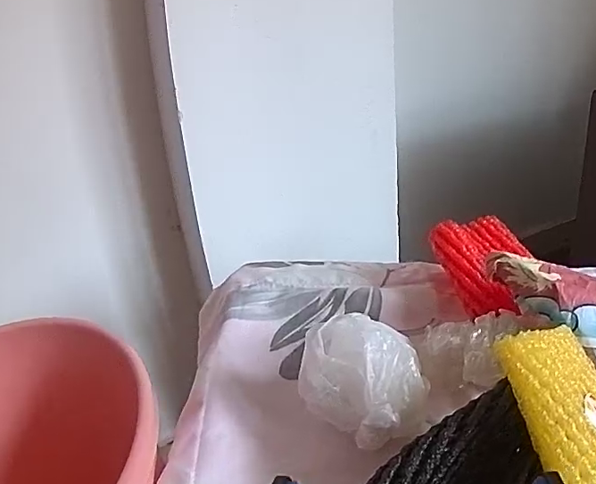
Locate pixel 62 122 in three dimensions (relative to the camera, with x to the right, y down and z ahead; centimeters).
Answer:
(-28.1, -14.9, 60.3)

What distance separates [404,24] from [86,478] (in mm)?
840

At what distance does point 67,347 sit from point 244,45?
0.37m

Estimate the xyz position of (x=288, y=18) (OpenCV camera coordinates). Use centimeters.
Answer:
(-2.0, -24.6, 57.4)

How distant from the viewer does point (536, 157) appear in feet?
3.90

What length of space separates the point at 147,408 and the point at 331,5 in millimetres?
500

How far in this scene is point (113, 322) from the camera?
719mm

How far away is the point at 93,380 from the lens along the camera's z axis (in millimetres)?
313

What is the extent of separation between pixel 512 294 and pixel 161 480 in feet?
0.71

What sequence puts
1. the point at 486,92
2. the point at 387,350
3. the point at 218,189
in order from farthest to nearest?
the point at 486,92
the point at 218,189
the point at 387,350

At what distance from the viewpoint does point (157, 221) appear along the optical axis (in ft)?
2.31

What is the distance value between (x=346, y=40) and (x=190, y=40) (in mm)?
185

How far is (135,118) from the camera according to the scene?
2.115 ft

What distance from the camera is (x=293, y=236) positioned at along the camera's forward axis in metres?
0.68

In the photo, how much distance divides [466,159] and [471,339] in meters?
0.91

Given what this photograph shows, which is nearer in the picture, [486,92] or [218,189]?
[218,189]

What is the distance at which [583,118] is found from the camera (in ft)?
4.01

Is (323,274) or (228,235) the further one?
(228,235)

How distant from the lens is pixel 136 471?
20.9 cm

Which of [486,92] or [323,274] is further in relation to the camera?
[486,92]

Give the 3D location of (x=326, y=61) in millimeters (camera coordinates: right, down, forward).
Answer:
(25, -209, 616)

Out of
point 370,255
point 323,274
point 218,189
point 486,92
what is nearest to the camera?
point 323,274

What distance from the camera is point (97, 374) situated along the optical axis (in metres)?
0.31
